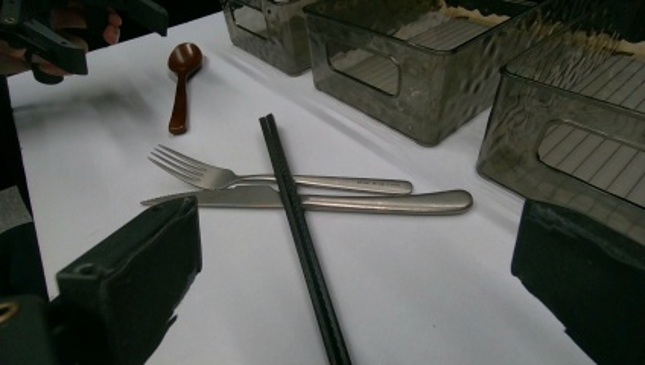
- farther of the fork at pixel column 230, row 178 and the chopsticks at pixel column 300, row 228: the fork
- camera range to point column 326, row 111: 30.8 centimeters
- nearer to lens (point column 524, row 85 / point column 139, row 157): point column 524, row 85
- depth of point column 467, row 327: 15.8 centimeters
